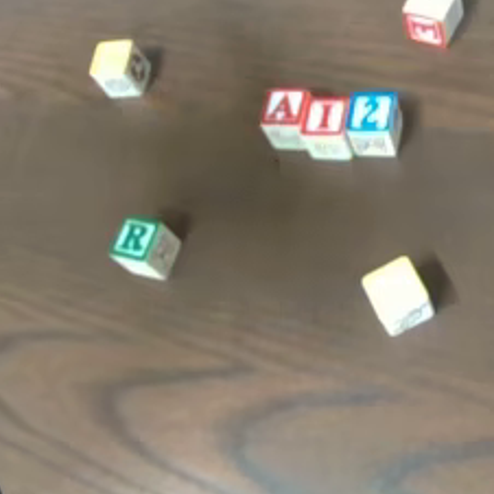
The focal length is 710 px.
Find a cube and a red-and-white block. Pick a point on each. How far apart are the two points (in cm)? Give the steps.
Cube: pixel (396, 289), depth ≈ 40.4 cm
Red-and-white block: pixel (289, 101), depth ≈ 47.5 cm
Difference across the image ≈ 14.1 cm
Depth difference = 47.5 - 40.4 = 7.1 cm
Distance = √(difference across the image² + depth difference²) = √(14.1² + 7.1²) = 15.8 cm
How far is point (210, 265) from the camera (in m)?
0.477
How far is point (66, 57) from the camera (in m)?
0.592
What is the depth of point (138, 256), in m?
0.458
